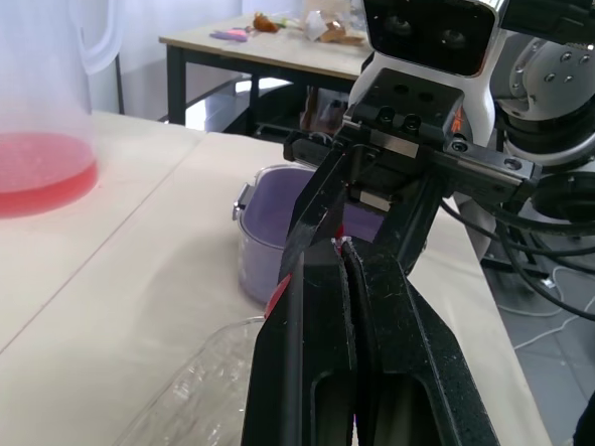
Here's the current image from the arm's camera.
- Along the viewing direction, how far away is point (205, 404) in centimetres?
- Approximately 25.0 cm
- Along the viewing direction, how far away is point (502, 203) in centimetres?
- Approximately 14.1 cm
- Along the viewing direction, how far away is point (251, 306) in centimetres?
- Approximately 33.8 cm
- Along the viewing direction, how far away is point (397, 65) in centimetres?
- Approximately 14.9 cm
- Along the viewing direction, how far away is point (115, 2) in centimetres?
- Approximately 42.1 cm
- Along the viewing direction, how far away is point (60, 293) in centimetres?
- Approximately 32.7 cm
